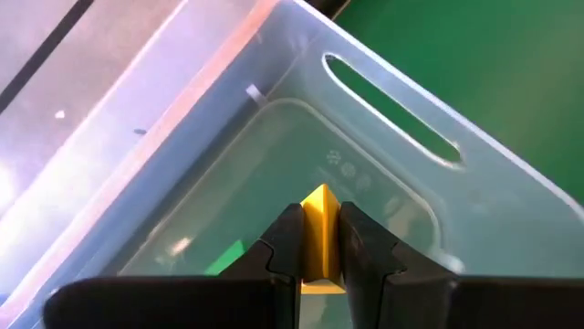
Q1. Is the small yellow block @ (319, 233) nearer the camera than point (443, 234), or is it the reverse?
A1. The nearer one is the small yellow block @ (319, 233).

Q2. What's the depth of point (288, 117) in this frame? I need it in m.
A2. 0.162 m.

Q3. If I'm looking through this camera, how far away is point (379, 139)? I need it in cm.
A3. The camera is 15.2 cm from point (379, 139).

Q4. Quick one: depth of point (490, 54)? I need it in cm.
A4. I'd estimate 14.6 cm.

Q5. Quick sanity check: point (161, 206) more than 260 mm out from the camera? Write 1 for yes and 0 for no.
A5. 0

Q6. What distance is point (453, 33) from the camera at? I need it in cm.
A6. Point (453, 33) sits about 15.0 cm away.

